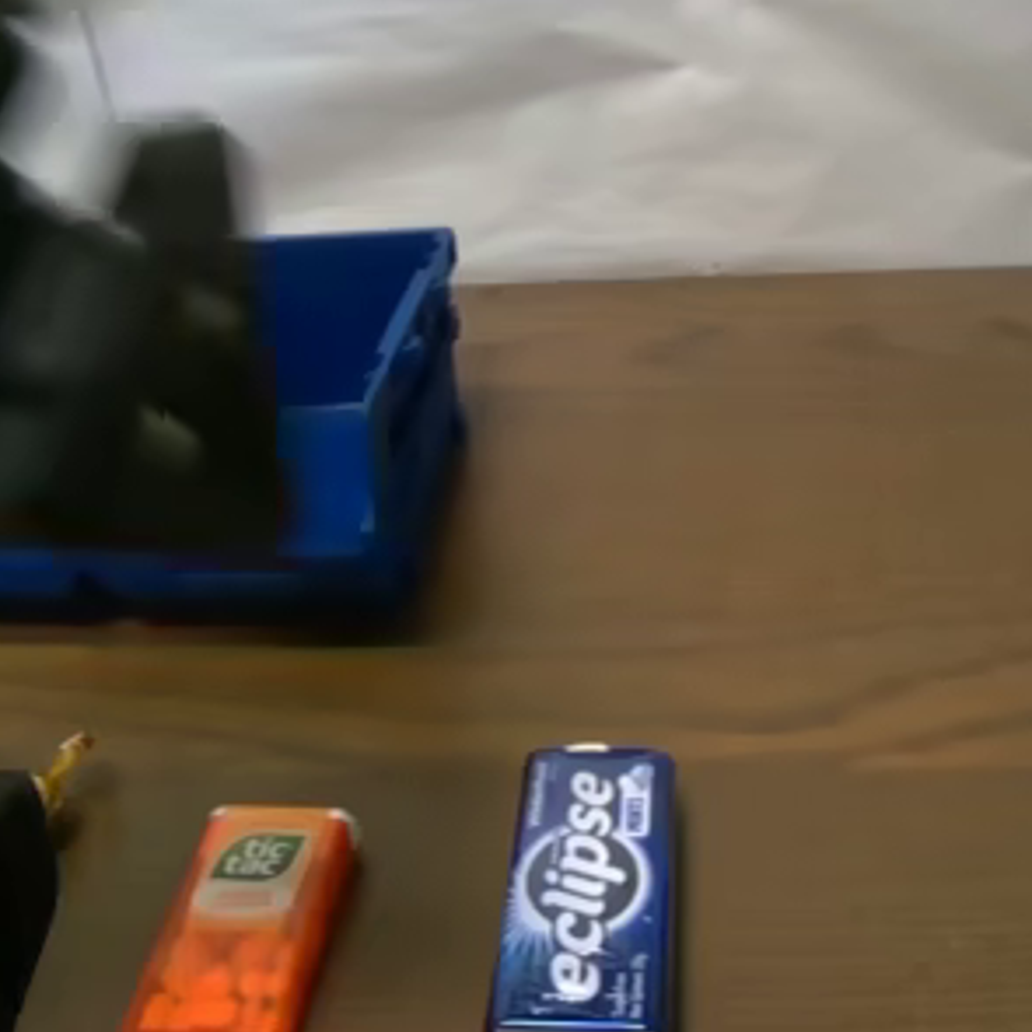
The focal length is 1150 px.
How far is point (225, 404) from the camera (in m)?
0.188
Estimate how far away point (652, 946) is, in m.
0.247
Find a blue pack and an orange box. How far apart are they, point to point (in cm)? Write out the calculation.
Blue pack: at (585, 890), depth ≈ 26.0 cm
Orange box: at (236, 925), depth ≈ 26.5 cm
Gap across the image ≈ 8.2 cm
Depth gap = 26.5 - 26.0 = 0.5 cm
Total distance = √(gap across the image² + depth gap²) = √(8.2² + 0.5²) = 8.2 cm
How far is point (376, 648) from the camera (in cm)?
37.4
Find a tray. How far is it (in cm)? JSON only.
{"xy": [372, 453], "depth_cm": 35.0}
